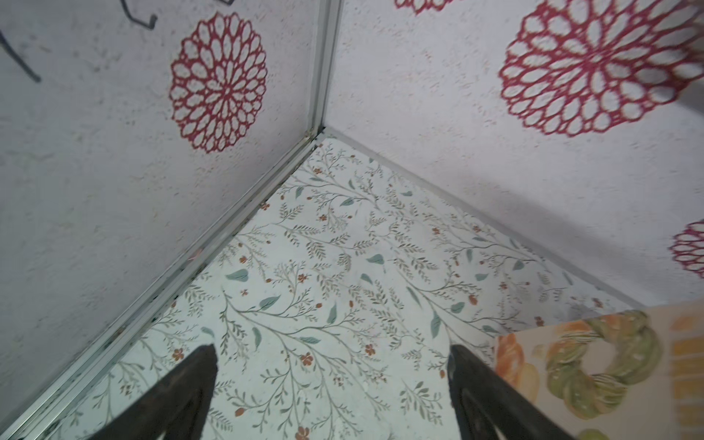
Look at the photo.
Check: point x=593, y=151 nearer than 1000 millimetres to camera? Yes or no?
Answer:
Yes
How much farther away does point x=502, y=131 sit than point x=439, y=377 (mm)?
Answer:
Roughly 86 millimetres
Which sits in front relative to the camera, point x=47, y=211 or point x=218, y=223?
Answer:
Point x=47, y=211
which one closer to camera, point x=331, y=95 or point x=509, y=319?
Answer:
Point x=509, y=319
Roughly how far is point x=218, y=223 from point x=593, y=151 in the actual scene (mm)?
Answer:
Roughly 638 millimetres
